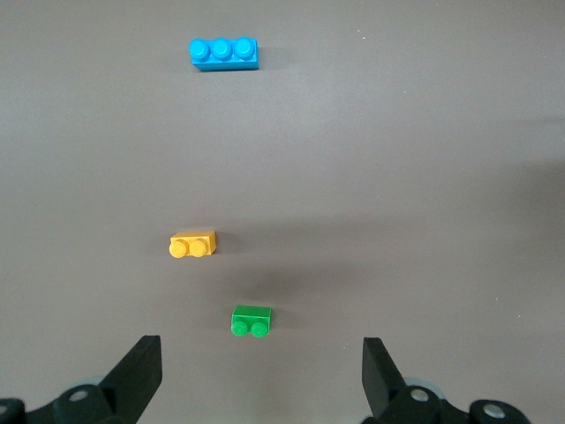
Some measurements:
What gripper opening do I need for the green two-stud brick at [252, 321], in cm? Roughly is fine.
6 centimeters.
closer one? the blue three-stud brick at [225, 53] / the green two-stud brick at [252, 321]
The blue three-stud brick.
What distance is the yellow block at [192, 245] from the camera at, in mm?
522 millimeters.
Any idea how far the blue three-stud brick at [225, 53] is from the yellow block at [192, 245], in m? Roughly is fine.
0.28 meters.
